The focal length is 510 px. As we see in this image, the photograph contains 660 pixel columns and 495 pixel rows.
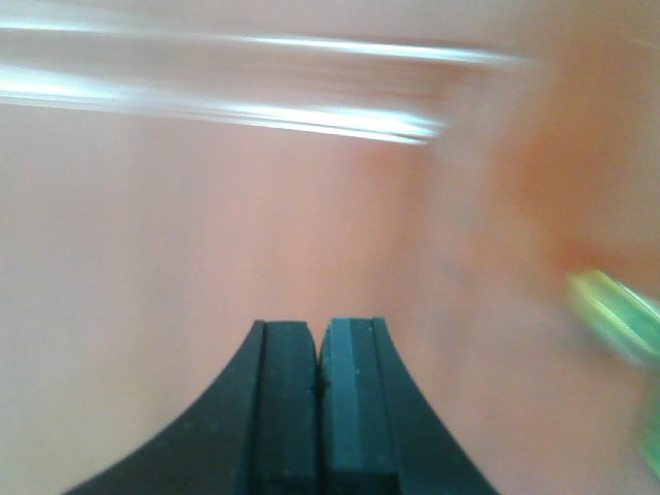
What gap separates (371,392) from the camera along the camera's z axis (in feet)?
0.277

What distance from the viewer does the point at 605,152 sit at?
6.97 inches

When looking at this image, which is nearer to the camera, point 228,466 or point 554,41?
point 228,466

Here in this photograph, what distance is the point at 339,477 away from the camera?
68mm

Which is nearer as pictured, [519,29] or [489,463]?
[519,29]

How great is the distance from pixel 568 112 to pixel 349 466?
0.152 m

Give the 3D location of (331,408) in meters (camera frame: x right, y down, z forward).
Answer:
(0.002, 0.029, 0.080)

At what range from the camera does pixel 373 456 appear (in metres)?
0.070

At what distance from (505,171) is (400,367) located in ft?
0.389

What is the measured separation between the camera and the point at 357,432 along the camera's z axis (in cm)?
7.5

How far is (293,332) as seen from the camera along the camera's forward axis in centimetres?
10.1

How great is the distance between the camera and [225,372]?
0.089 metres

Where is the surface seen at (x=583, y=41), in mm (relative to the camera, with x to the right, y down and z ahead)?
(86, -60, 168)

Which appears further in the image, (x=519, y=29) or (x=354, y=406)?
(x=519, y=29)

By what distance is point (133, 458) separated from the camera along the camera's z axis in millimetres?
67

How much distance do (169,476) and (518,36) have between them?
6.58 inches

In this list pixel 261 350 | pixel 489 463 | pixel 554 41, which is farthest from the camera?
pixel 489 463

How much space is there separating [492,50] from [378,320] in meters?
0.114

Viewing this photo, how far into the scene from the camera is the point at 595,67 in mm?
170

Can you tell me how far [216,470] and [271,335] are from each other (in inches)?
1.55

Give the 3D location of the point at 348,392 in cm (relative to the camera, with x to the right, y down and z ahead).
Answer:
(0.5, 2.7, 8.4)

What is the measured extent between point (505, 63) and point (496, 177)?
4.0cm

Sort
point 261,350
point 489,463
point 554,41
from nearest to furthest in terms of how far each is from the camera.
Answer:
point 261,350 → point 554,41 → point 489,463
